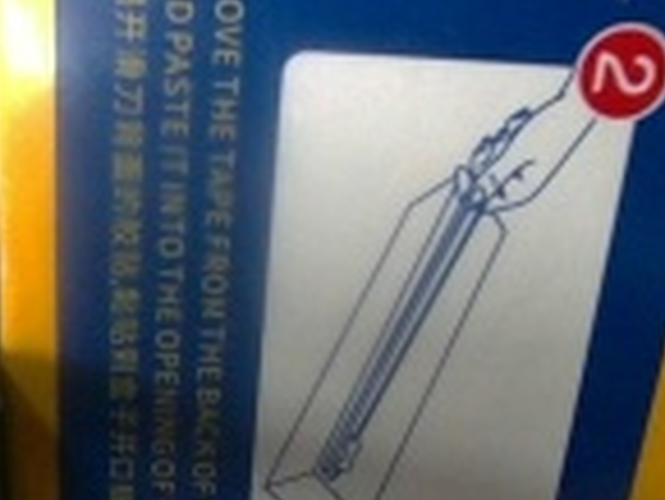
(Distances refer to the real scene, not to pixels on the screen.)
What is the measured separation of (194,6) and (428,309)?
0.028m

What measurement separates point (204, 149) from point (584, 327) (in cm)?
3.1

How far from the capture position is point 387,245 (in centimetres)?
7.3

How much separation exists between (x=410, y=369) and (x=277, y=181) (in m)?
0.018

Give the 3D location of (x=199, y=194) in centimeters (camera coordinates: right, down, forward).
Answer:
(-1.0, -0.4, 7.1)

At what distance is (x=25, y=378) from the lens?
0.075m

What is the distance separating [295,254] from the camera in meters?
0.073

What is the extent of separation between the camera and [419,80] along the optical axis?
7.0 cm

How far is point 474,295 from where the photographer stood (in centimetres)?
7.5

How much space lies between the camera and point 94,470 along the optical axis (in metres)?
0.077

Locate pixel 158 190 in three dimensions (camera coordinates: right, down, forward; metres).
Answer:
(-0.013, -0.004, 0.071)

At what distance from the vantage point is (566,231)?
7.4 cm

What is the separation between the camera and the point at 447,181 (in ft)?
0.237

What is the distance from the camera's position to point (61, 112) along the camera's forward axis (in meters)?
0.069

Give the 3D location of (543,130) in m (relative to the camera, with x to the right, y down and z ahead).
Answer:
(0.014, -0.008, 0.072)
